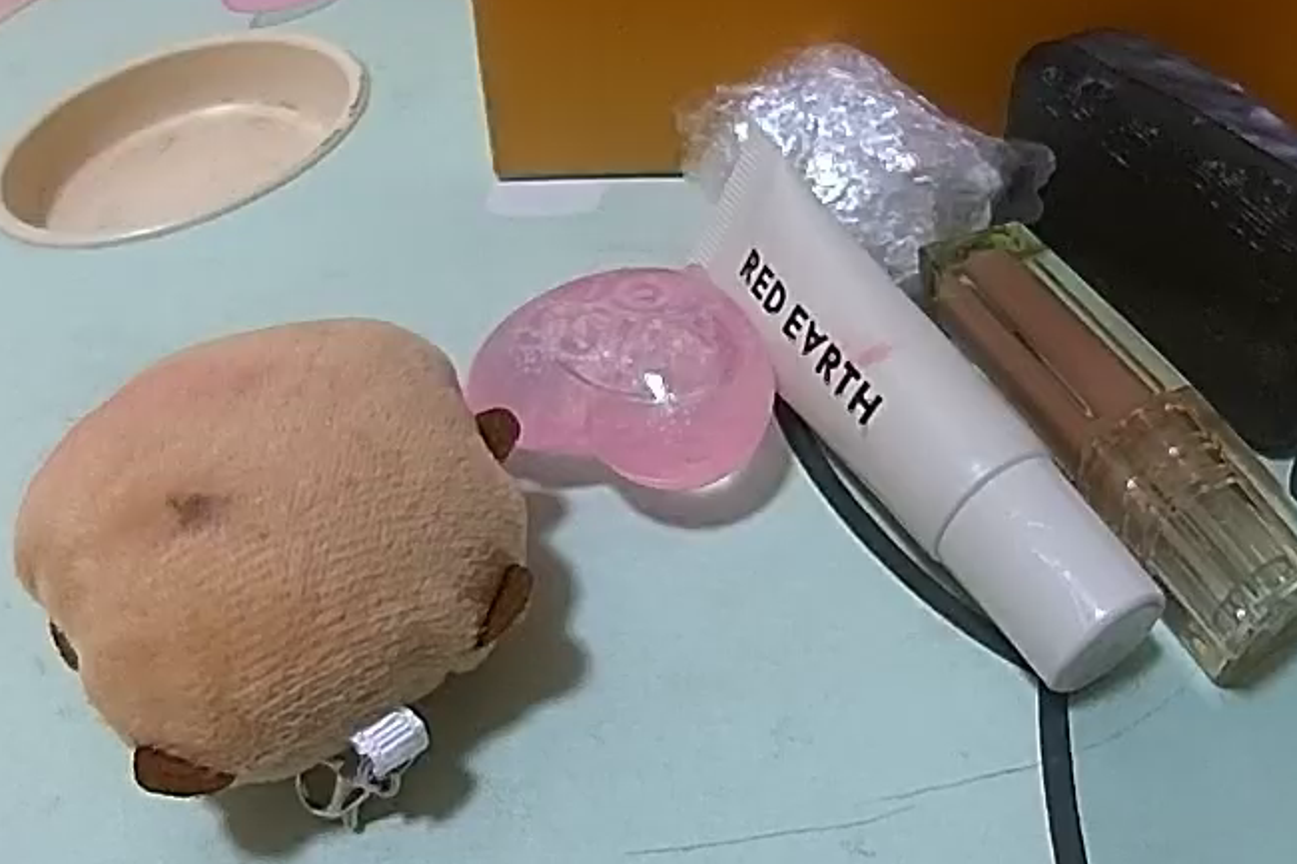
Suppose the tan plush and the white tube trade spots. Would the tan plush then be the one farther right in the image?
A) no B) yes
B
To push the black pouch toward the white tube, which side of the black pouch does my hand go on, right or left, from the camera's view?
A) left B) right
B
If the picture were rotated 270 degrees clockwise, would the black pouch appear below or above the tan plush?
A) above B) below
A
